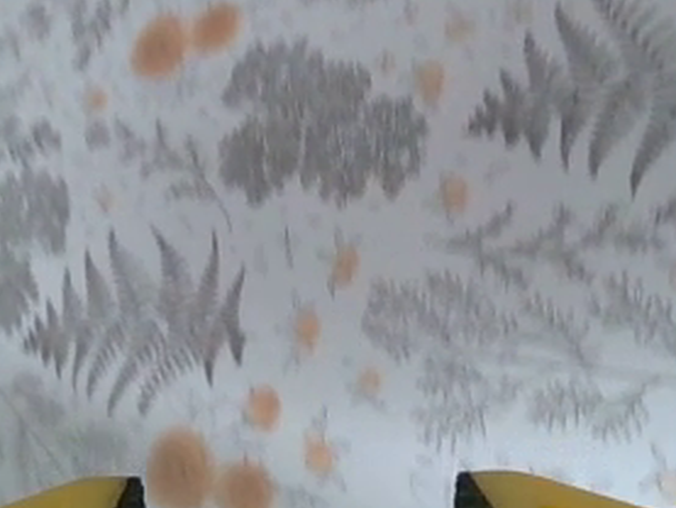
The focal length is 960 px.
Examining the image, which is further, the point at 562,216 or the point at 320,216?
the point at 320,216

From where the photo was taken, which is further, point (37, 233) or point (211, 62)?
point (37, 233)

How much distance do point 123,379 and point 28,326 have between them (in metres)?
0.083

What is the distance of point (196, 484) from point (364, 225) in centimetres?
15.0

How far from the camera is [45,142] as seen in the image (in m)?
0.579

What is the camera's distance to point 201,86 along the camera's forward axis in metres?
0.525

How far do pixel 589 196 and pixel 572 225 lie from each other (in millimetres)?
14

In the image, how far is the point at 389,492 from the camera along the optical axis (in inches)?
16.72

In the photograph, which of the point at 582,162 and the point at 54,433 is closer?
the point at 582,162

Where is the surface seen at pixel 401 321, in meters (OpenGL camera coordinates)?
(0.028, -0.029, -0.437)

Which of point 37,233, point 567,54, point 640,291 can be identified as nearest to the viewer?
point 640,291

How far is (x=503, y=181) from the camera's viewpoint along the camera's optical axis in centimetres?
42.6

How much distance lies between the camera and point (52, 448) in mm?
524

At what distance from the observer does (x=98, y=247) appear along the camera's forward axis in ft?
1.766

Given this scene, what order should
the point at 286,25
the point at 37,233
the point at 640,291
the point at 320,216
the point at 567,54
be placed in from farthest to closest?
the point at 37,233, the point at 286,25, the point at 320,216, the point at 567,54, the point at 640,291

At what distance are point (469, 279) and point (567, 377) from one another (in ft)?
0.193

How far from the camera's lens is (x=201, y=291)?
1.628 feet

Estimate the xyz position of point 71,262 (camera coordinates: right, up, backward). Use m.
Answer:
(-0.153, -0.005, -0.546)

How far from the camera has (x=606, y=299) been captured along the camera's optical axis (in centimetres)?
39.4

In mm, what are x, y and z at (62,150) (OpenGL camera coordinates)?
(-168, 63, -569)

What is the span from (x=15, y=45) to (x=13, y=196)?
0.108 meters

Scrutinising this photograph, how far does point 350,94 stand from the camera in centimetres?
47.4

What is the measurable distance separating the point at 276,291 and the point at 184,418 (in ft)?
0.263
